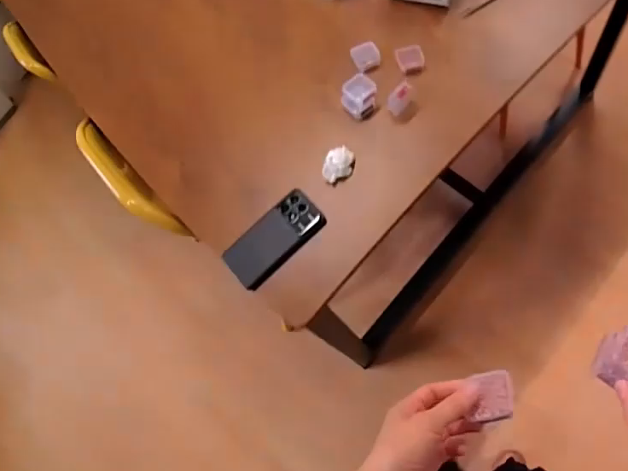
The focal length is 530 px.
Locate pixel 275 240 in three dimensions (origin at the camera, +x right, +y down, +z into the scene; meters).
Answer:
(-0.057, 0.007, 0.784)

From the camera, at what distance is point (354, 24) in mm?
894

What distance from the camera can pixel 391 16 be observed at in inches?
35.32

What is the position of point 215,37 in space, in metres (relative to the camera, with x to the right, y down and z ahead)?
(-0.208, -0.369, 0.947)

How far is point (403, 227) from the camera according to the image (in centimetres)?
155.9

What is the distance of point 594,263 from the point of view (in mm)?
1337

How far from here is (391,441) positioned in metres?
0.401

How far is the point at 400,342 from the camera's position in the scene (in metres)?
1.362

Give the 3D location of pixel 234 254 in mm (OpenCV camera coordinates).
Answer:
(-123, 28, 804)

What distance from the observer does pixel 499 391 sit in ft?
1.383

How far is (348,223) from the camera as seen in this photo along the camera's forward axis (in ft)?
2.574

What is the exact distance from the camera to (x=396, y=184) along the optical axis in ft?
2.596
